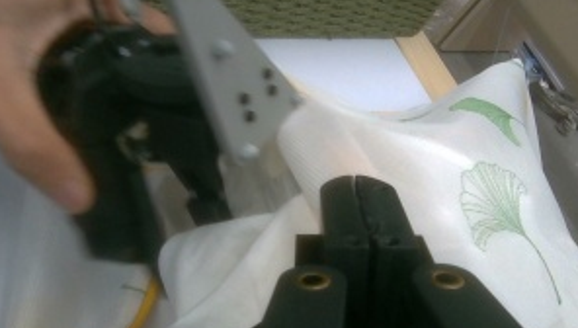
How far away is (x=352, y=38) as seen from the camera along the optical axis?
1.510 feet

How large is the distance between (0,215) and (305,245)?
0.737ft

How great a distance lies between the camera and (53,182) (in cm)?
15.8

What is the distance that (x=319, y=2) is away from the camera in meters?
0.396

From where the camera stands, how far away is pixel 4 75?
0.487ft

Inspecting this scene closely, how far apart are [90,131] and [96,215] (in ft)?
0.119

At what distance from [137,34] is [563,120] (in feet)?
7.360

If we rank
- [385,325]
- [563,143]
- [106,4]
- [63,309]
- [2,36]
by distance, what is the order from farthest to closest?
[563,143] > [63,309] > [106,4] > [2,36] > [385,325]

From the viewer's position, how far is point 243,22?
0.379 meters

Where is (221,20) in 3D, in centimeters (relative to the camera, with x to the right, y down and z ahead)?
(-2.1, -4.5, 13.6)

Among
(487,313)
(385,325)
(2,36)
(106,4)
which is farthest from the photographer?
(106,4)

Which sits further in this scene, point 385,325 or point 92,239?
point 92,239

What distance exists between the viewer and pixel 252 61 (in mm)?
161

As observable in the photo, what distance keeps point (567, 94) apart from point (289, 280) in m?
2.277

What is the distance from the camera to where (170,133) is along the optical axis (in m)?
0.160

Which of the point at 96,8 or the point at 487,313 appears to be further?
the point at 96,8

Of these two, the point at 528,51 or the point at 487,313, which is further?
the point at 528,51

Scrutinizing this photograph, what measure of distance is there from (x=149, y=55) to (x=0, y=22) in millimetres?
59

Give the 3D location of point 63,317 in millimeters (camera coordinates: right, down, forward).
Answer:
(-120, 82, 228)

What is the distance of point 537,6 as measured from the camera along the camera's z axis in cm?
146.3

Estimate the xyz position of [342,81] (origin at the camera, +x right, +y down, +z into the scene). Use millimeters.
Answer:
(53, -81, 419)

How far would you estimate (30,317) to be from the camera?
0.223 metres

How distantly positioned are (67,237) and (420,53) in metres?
0.417
